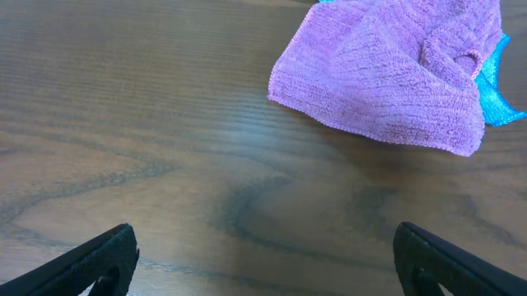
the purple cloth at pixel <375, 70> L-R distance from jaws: Right by 8.0 cm.
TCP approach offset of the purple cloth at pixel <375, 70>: 12.1 cm.
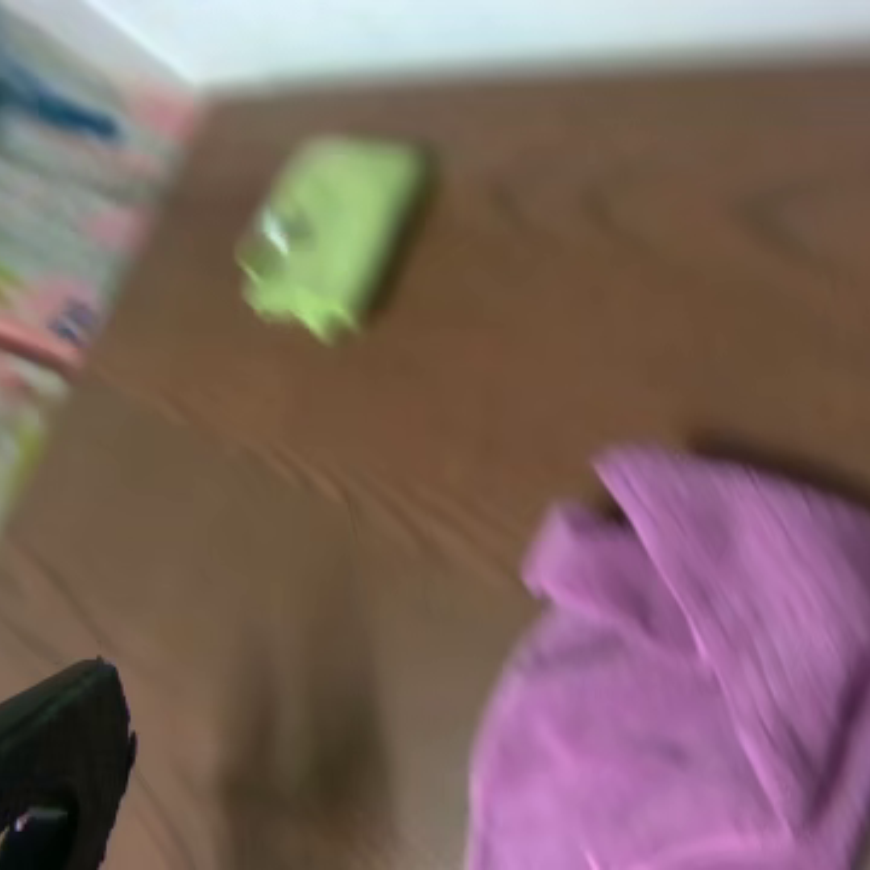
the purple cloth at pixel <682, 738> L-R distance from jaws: Right by 8.5 cm.
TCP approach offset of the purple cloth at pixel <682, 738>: 20.0 cm.
